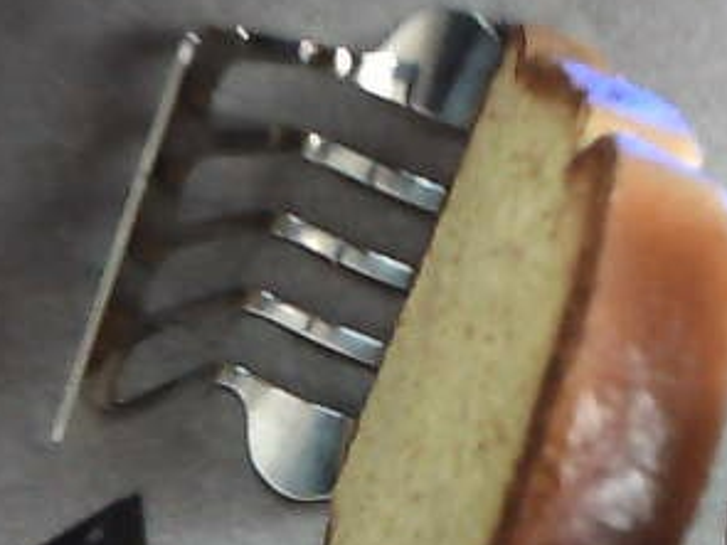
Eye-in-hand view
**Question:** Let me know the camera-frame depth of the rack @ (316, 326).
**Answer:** 25.8 cm

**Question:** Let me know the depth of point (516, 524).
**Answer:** 9.8 cm

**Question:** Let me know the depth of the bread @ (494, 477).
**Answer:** 10.7 cm

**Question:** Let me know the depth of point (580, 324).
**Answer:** 10.1 cm

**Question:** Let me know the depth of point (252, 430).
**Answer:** 26.5 cm

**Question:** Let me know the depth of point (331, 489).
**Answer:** 26.3 cm

